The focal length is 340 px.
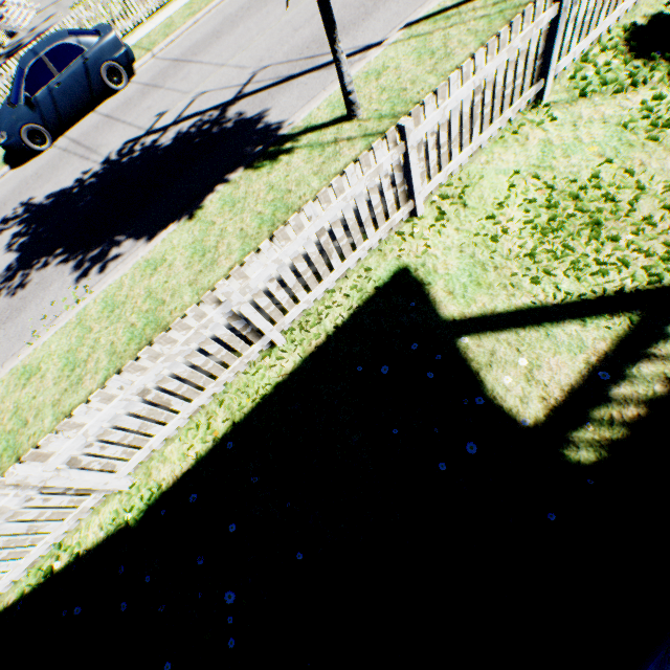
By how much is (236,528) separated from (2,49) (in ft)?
110

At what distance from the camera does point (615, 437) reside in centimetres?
280

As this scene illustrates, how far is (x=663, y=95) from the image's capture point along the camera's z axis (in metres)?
4.10

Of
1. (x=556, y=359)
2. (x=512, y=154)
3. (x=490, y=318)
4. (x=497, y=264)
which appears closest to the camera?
(x=556, y=359)

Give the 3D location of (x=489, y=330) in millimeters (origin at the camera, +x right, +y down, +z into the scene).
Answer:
(1627, -50, 3529)

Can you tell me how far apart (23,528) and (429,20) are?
393 inches

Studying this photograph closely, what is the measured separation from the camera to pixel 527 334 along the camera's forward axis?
11.1 ft

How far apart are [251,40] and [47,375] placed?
970 cm

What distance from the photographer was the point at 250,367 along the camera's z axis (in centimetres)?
427

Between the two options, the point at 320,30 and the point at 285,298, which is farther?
the point at 320,30

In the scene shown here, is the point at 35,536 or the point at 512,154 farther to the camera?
the point at 512,154

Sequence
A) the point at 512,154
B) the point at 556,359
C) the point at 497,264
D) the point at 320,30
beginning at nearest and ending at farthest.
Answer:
1. the point at 556,359
2. the point at 497,264
3. the point at 512,154
4. the point at 320,30

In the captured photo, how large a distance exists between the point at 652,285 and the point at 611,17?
423cm

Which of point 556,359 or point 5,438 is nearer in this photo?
point 556,359

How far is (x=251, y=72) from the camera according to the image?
26.8 feet

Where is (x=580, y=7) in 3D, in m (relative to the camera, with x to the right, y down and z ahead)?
(3.05, -4.07, 4.17)

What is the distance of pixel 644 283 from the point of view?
3.25m

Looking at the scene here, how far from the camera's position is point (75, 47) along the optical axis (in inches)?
379

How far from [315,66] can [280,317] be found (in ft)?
21.4

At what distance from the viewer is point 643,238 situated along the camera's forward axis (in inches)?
134

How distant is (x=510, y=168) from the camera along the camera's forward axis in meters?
4.39

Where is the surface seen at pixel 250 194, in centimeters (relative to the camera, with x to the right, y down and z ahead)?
(-146, -243, 579)

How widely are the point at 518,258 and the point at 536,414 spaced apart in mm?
1722
